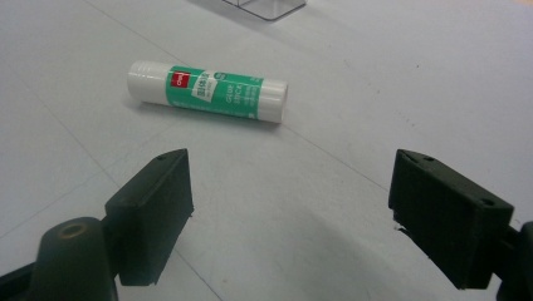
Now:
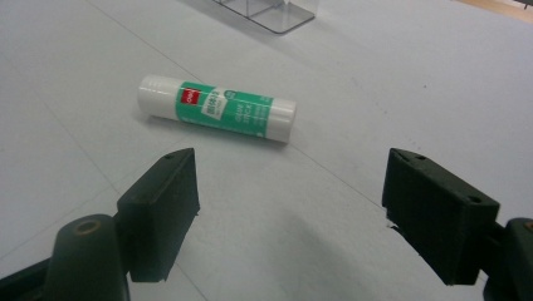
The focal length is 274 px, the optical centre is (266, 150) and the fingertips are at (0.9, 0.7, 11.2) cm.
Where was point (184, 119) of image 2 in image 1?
[175, 104]
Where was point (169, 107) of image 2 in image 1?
[159, 92]
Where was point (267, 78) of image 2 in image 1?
[258, 63]
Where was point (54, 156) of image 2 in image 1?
[45, 143]
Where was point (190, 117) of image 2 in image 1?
[181, 100]
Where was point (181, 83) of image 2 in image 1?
[171, 67]
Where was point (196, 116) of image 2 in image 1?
[187, 99]
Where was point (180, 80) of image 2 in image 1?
[170, 65]
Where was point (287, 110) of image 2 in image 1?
[277, 90]
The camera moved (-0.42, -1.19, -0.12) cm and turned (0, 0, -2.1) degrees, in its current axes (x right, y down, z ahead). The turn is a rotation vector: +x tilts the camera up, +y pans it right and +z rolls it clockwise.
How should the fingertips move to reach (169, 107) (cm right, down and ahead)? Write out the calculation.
Match in image 1: (159, 92)
Lens distortion: small
Without the rotation = (159, 92) rotated by (0, 0, 2.1) degrees = (161, 88)
Disparity in y = 88 - 107 = -19 px
Pixels from centre = 88 - 150 = -62 px
Depth = (focal length · move down - pixels from centre · move ahead) / disparity = (274 · (-1.19) - (-62) · (-0.12)) / (-19) = (-326.06 - 7.44) / (-19) = -333.5 / (-19) = 17.6 cm
Right of the camera = (x - centre x) · depth / focal length = (169 - 266) · 17.6 / 274 = -6.2 cm
Down from the camera = (y - centre y) · depth / focal length = (107 - 150) · 17.6 / 274 = -2.8 cm
From the fingertips = (right, down, depth) - fingertips = (-6.2, -2.8, 17.6) - (0.9, 0.7, 11.2) = (-7.1, -3.5, 6.4) cm
Is that point where the fingertips would close? no
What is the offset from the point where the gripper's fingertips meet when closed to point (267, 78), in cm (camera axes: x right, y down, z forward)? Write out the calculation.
Match in image 1: (258, 63)
Lens distortion: small
Without the rotation = (258, 63) rotated by (0, 0, 2.1) degrees = (261, 63)
Disparity in y = 63 - 78 = -15 px
Pixels from centre = 63 - 150 = -87 px
Depth = (focal length · move down - pixels from centre · move ahead) / disparity = (274 · (-1.19) - (-87) · (-0.12)) / (-15) = (-326.06 - 10.44) / (-15) = -336.5 / (-15) = 22.4 cm
Right of the camera = (x - centre x) · depth / focal length = (267 - 266) · 22.4 / 274 = 0.1 cm
Down from the camera = (y - centre y) · depth / focal length = (78 - 150) · 22.4 / 274 = -5.9 cm
From the fingertips = (right, down, depth) - fingertips = (0.1, -5.9, 22.4) - (0.9, 0.7, 11.2) = (-0.8, -6.6, 11.2) cm
Is that point where the fingertips would close? no
